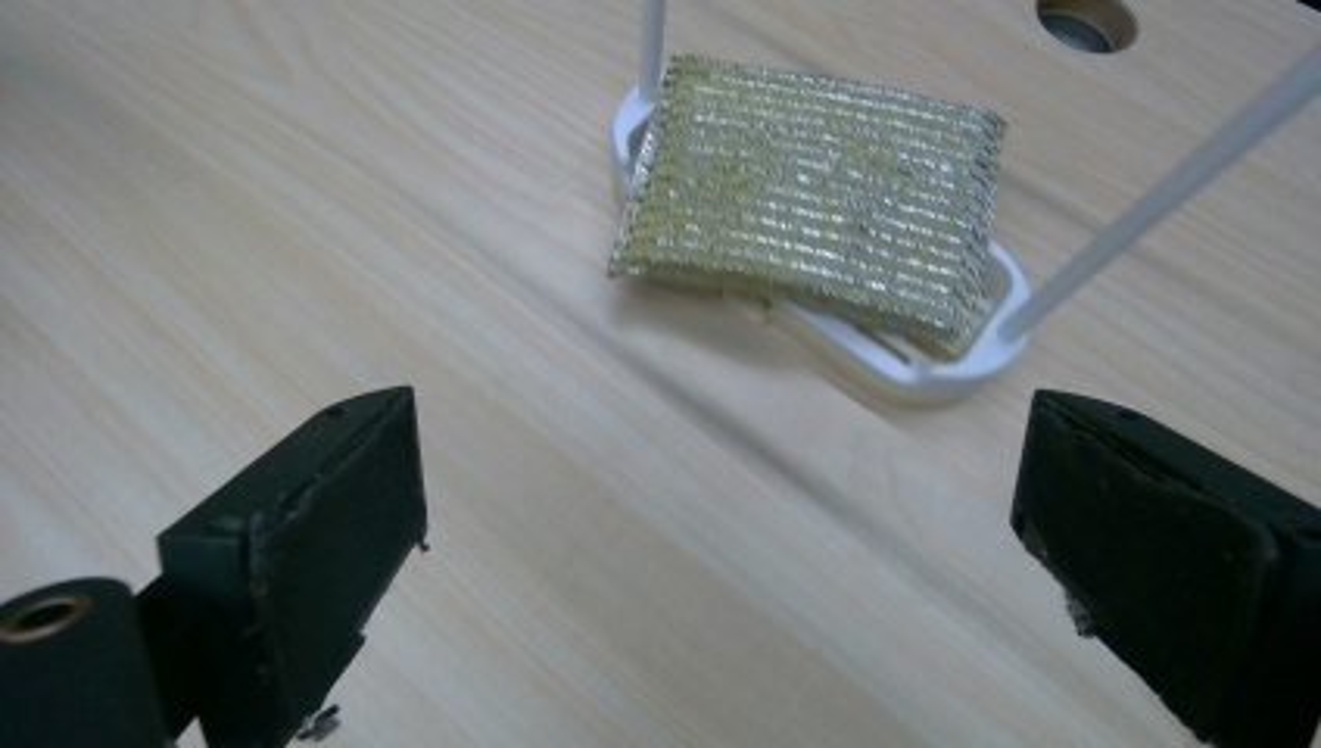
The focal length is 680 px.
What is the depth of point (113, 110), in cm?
28.5
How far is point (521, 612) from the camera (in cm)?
20.8
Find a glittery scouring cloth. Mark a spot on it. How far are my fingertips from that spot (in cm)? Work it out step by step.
Where the fingertips would meet: pixel (713, 413), depth ≈ 11.2 cm
Glittery scouring cloth: pixel (814, 185), depth ≈ 23.2 cm
Ahead = object depth − fingertip depth = 23.2 − 11.2 = 12.0 cm
Right of the fingertips ≈ 4.4 cm
Down from the fingertips ≈ -7.1 cm
Distance = √(ahead² + right² + down²) = √(12.0² + 4.4² + (-7.1)²) = 14.6 cm
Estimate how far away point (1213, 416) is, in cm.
24.7
